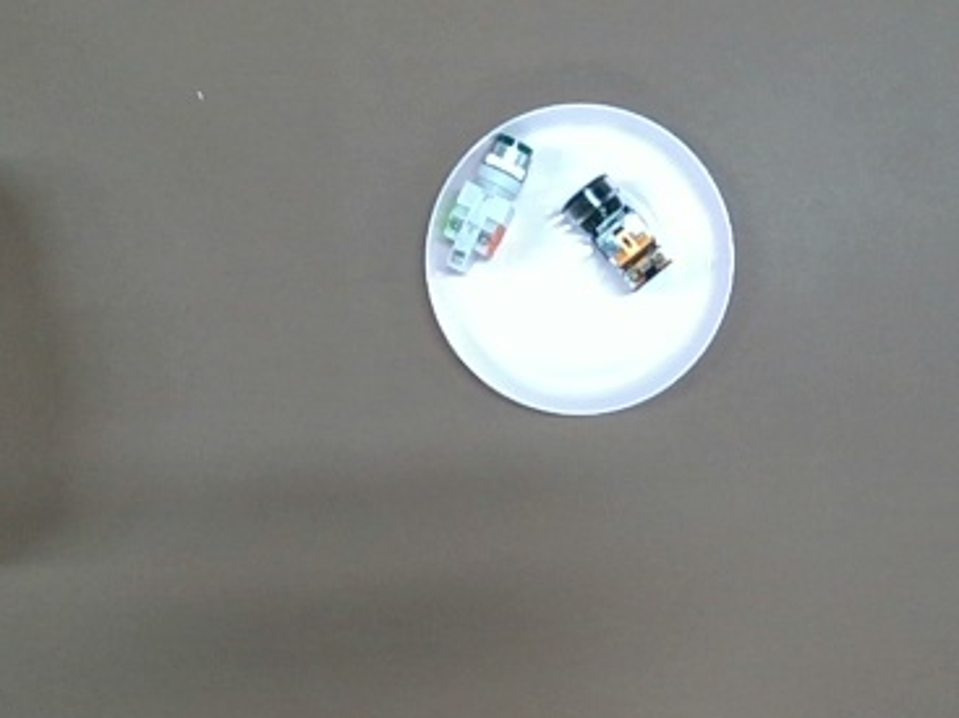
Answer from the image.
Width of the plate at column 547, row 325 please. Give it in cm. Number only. 19
